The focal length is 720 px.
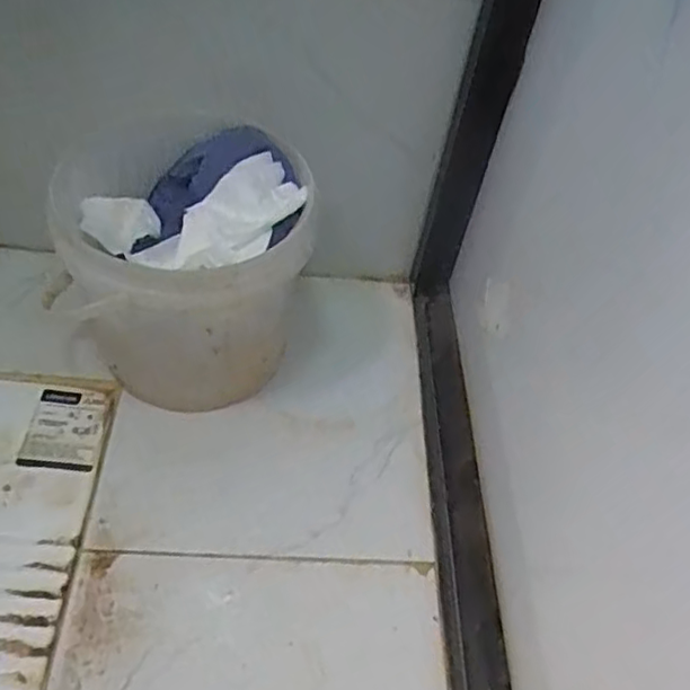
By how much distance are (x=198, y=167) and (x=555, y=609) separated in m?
0.55

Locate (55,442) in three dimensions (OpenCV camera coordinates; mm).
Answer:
(-294, 99, 737)

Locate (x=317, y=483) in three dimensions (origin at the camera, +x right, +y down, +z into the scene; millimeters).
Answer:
(-28, 138, 725)

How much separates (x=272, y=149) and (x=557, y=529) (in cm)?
46.1

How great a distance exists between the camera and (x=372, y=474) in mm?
740

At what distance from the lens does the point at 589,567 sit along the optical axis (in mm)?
681

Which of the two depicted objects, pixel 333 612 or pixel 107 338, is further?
pixel 107 338

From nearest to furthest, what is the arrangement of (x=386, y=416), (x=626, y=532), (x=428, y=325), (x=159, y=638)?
(x=159, y=638) < (x=626, y=532) < (x=386, y=416) < (x=428, y=325)

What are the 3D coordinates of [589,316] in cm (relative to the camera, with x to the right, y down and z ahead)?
(24.5, -2.9, 72.8)

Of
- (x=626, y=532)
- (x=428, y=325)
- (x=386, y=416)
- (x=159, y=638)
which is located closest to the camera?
(x=159, y=638)

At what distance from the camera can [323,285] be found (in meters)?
0.93

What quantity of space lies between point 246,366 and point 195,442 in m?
0.09

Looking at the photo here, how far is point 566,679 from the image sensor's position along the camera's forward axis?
2.118 ft

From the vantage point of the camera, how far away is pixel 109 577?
0.64 m

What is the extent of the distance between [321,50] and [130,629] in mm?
686

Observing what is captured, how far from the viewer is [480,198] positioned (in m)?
0.82

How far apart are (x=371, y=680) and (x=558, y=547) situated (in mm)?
220

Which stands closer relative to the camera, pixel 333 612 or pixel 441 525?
pixel 333 612

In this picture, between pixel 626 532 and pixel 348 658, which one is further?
pixel 626 532

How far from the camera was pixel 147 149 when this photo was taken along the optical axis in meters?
0.80

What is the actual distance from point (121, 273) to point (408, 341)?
39.3cm

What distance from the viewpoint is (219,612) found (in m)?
0.62

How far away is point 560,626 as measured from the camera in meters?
0.66
